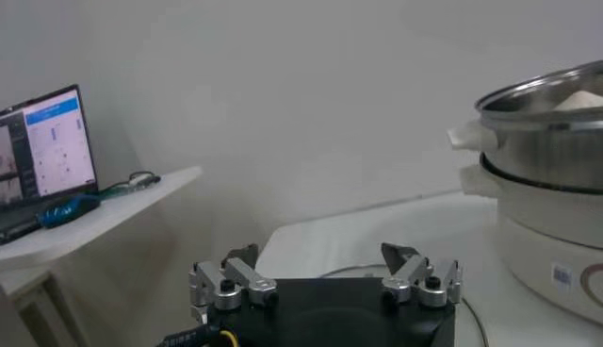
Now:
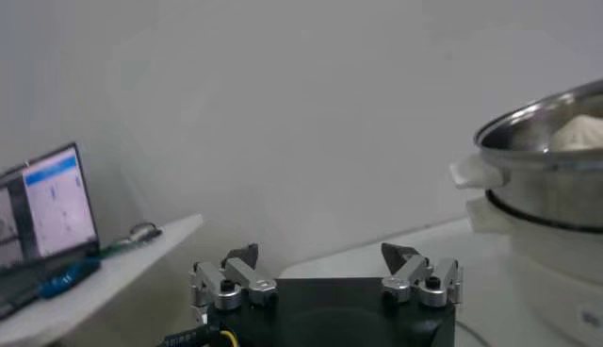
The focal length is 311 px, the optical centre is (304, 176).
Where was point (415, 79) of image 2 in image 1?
[424, 49]
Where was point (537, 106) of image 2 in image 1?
[541, 81]
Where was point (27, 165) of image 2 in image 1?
[28, 104]
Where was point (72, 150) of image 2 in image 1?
[74, 93]
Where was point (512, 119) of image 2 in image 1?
[514, 92]
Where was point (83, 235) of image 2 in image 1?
[82, 177]
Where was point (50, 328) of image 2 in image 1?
[53, 248]
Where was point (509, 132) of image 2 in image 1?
[510, 103]
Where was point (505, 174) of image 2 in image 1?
[501, 138]
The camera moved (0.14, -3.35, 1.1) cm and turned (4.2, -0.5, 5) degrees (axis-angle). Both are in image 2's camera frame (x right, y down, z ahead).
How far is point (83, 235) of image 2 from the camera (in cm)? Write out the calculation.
In image 1: (82, 177)
Lens distortion: small
With the camera's turn undone = (82, 177) rotated by (-4.2, 0.5, -5) degrees = (87, 219)
Parallax in y = 219 - 235 = -16 px
Pixels from centre = 219 - 176 = 43 px
Depth = (focal length * move down - pixels from centre * move ahead) / parallax = (311 * (-3.35) - 43 * 1.1) / (-16) = (-1041.85 - 47.3) / (-16) = -1089.15 / (-16) = 68.1 cm
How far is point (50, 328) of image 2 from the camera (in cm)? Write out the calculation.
In image 1: (53, 248)
Lens distortion: small
With the camera's turn undone = (53, 248) rotated by (-4.2, 0.5, -5) degrees = (60, 294)
Parallax in y = 294 - 328 = -34 px
Pixels from centre = 294 - 176 = 118 px
Depth = (focal length * move down - pixels from centre * move ahead) / parallax = (311 * (-3.35) - 118 * 1.1) / (-34) = (-1041.85 - 129.8) / (-34) = -1171.65 / (-34) = 34.5 cm
